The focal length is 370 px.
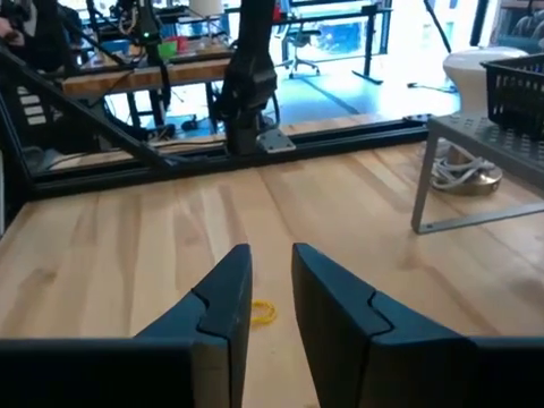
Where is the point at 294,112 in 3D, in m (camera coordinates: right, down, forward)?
(0.184, -0.792, 3.216)

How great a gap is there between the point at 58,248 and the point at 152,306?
177mm

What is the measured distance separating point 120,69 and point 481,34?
3.522m

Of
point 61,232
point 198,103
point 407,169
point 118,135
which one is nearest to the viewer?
point 61,232

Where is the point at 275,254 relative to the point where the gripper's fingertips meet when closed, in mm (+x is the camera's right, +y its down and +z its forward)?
(2, 39, 306)

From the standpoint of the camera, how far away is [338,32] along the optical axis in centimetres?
417.6

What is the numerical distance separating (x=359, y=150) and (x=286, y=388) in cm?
46.5

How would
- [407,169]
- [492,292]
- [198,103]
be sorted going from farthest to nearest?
[198,103] > [407,169] > [492,292]

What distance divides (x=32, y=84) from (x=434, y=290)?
550mm

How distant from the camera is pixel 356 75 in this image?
4.260 metres

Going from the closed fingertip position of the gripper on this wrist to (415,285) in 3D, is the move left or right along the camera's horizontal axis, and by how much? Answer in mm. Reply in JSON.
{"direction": "right", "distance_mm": 136}

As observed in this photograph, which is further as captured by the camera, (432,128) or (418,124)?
(418,124)

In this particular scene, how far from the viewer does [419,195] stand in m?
0.419

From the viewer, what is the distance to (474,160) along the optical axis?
19.89 inches

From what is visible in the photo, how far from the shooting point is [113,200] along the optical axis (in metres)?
0.542

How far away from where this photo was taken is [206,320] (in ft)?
0.205

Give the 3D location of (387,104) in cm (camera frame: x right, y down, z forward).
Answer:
(98.8, -86.0, 326.7)

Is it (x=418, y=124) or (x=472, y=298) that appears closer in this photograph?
(x=472, y=298)

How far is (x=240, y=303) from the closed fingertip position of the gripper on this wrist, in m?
0.039

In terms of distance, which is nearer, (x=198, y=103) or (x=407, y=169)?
(x=407, y=169)

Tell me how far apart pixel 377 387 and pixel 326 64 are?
4622mm

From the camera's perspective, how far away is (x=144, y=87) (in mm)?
1448

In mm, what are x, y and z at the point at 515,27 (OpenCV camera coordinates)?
(2085, -1518, 3306)

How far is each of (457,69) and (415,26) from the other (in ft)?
14.688

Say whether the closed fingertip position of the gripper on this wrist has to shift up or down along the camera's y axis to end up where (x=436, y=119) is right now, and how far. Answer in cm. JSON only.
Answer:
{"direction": "up", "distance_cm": 10.1}

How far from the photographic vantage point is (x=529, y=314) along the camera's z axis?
0.334 m

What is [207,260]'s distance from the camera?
0.411 meters
